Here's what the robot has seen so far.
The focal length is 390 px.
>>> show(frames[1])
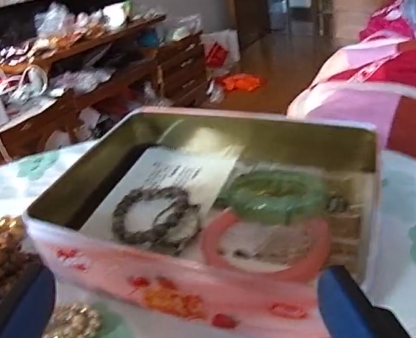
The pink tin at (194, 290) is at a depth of 0.174 m.
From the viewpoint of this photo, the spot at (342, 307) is 0.091 m away.
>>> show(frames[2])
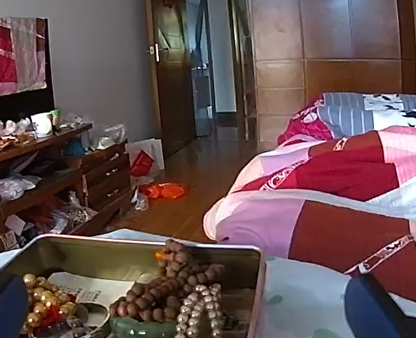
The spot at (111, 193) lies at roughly 1.960 m from the camera.
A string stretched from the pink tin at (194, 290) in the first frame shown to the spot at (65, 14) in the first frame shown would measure 1.417 m.
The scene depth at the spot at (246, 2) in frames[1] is 3.132 m.
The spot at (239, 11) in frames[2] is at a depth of 3.842 m.
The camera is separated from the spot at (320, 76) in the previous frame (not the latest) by 0.955 m.
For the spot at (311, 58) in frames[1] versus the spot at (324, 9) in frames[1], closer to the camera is the spot at (311, 58) in frames[1].
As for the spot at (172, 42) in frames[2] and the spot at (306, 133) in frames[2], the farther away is the spot at (172, 42) in frames[2].
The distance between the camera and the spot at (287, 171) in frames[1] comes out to 0.289 m.
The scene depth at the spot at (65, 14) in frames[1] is 1.316 m.
